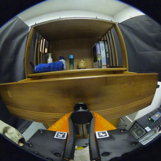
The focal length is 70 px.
Find the distance between the countertop at x=75, y=71 and the camera. Roughly is fine. Say it as you would aloud.
Answer: Thirty-three centimetres
Give me the depth of the drawer at x=78, y=94. Roughly is fine. Say it as you would aloud.
Answer: Fifteen centimetres
How far into the scene is the cabinet at x=75, y=44, counting from the camera? Roughly is fine. Say it as you would aloud.
Answer: Sixty-four centimetres
For my depth test, please say which of the blue towel at x=49, y=67 and pixel x=93, y=91 is the farther object.
Answer: The blue towel at x=49, y=67
Give the 3D distance separating pixel x=113, y=47 and the drawer at x=78, y=94. Roughly is fine. Say it as you would aloud.
Answer: Fifty-one centimetres
Judging by depth only, is pixel x=95, y=60 nearer to the viewer than pixel x=113, y=47? (Y/N)
Answer: N
